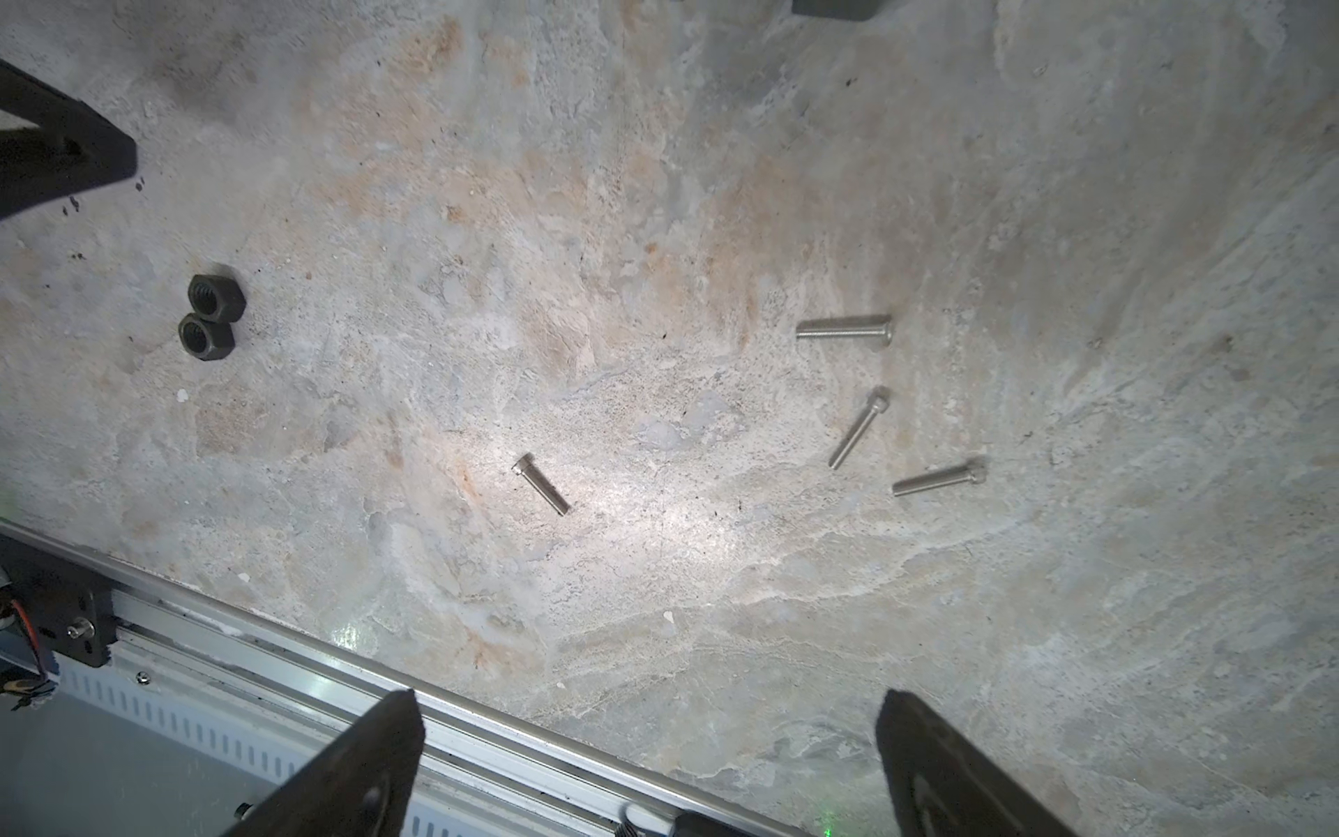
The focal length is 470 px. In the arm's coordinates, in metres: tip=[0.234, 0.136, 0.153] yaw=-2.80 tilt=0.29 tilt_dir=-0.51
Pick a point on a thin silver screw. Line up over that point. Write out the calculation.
Thin silver screw: at (848, 326)
Where the gripper would land: (698, 485)
Gap right in the picture ≈ 0.060 m
Gap up in the picture ≈ 0.070 m
Picture right, in the arm's axes = (cos(yaw), sin(yaw)) = (cos(-2.80), sin(-2.80)) = (-0.942, -0.335)
Picture up, in the arm's axes = (-sin(yaw), cos(yaw)) = (0.335, -0.942)
Move = gap right * picture right + gap up * picture up = 0.060 * (-0.942, -0.335) + 0.070 * (0.335, -0.942) = (-0.033, -0.086) m
New position = tip + move = (0.234, 0.136) + (-0.033, -0.086) = (0.201, 0.050) m
Distance to move = sqrt((-0.033)^2 + (-0.086)^2) = 0.092 m
Lined up to begin with (within 0.02 m)? 0.092 >= 0.02, so no
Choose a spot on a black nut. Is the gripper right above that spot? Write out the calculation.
Black nut: at (216, 294)
Where the gripper would land: (698, 485)
Gap right in the picture ≈ -0.245 m
Gap up in the picture ≈ 0.087 m
Picture right, in the arm's axes = (cos(yaw), sin(yaw)) = (cos(-2.80), sin(-2.80)) = (-0.942, -0.335)
Picture up, in the arm's axes = (-sin(yaw), cos(yaw)) = (0.335, -0.942)
Move = gap right * picture right + gap up * picture up = -0.245 * (-0.942, -0.335) + 0.087 * (0.335, -0.942) = (0.260, 0.000) m
New position = tip + move = (0.234, 0.136) + (0.260, 0.000) = (0.494, 0.136) m
Distance to move = sqrt(0.260^2 + 0.000^2) = 0.260 m
Lined up (within 0.02 m)? 0.260 >= 0.02, so no
